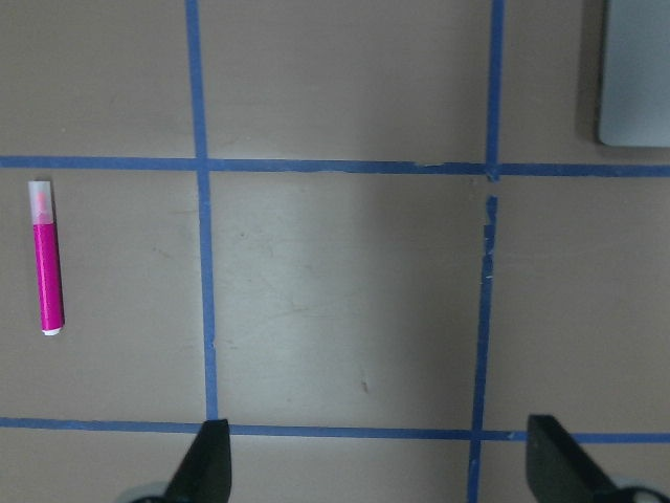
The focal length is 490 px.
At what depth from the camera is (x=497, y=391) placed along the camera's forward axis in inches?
17.38

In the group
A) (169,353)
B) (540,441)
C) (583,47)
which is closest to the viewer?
(540,441)

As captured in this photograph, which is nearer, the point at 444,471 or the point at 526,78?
the point at 526,78

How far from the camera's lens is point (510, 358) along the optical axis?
436 millimetres

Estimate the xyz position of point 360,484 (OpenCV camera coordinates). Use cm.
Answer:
(2.2, 21.9, 46.1)

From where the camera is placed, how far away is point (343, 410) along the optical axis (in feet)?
1.47

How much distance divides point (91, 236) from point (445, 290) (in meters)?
0.31

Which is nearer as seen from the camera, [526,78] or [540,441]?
[540,441]

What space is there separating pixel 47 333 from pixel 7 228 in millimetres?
97

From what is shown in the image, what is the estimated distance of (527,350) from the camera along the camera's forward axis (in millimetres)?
434

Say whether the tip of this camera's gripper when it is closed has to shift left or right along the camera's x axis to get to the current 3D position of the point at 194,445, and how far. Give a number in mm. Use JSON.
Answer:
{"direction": "left", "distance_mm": 50}

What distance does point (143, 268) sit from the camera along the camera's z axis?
1.388 ft

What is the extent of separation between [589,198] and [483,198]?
0.09 meters

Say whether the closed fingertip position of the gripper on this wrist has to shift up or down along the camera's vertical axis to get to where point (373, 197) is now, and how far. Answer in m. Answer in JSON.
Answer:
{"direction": "up", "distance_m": 0.105}

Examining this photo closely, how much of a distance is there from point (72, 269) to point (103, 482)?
0.686ft

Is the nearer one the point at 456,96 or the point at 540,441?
the point at 540,441

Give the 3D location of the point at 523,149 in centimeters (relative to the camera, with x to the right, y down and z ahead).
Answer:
(15.4, -8.6, 40.1)

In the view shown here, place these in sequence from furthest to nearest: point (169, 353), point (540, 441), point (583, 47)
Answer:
point (169, 353), point (583, 47), point (540, 441)

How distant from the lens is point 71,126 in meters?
0.40

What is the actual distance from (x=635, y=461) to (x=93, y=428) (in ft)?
1.67

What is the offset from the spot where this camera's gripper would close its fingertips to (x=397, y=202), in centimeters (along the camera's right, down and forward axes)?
(3.8, -10.0, 25.1)

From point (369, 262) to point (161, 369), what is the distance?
212 millimetres

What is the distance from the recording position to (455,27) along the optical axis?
1.260 ft

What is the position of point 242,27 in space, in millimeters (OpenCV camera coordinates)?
(-76, -179, 386)

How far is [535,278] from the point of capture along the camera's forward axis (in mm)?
421

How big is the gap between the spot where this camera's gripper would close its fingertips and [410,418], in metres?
0.31

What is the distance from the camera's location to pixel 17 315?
1.418 feet
